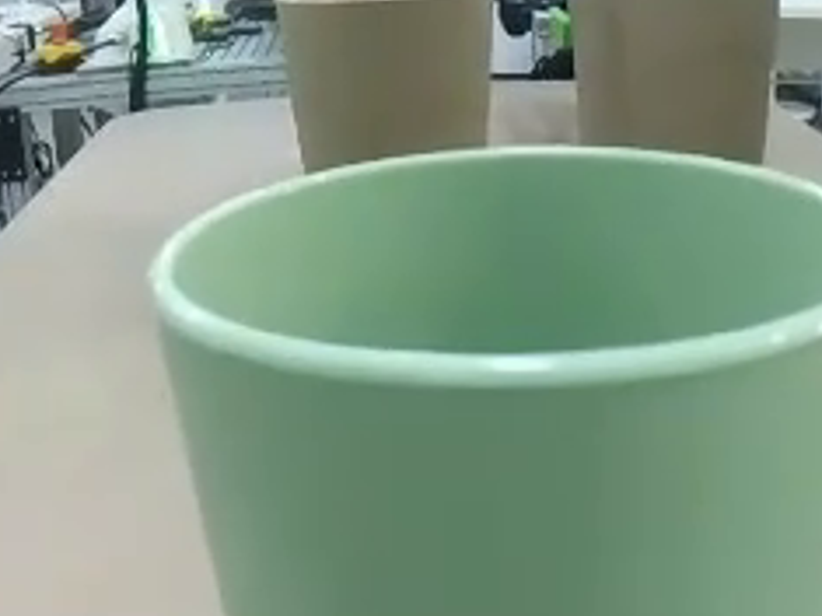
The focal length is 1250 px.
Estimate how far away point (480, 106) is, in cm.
48.0
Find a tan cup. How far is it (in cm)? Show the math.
Pixel: (386, 54)
Edge pixels: (292, 81), (489, 52)
Apparent span = √((489 − 292)² + (81 − 52)²) = 199 px
True span ≈ 7.7 cm
Depth = focal length × true span / apparent span = 1250 × 7.7 / 199 = 48.4 cm
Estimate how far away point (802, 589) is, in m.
0.134
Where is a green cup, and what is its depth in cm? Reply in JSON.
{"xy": [533, 407], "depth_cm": 11.1}
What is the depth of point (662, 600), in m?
0.124
